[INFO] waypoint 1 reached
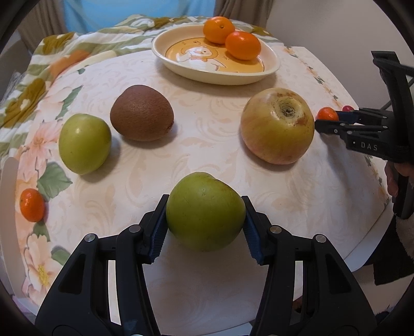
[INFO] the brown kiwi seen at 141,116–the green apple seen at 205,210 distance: 9 cm.
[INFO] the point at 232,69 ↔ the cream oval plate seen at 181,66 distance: 9 cm.
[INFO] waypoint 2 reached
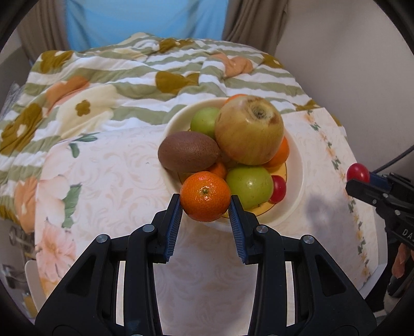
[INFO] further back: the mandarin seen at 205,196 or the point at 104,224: The point at 104,224.
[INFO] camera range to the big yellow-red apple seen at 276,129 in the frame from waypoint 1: 11 cm.
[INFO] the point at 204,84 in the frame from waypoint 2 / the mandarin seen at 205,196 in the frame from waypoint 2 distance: 49 cm.
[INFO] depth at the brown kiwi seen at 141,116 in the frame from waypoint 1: 12 cm.
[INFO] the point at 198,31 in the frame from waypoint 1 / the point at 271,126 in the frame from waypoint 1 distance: 27 cm.
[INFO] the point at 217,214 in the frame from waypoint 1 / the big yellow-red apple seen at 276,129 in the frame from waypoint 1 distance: 8 cm.
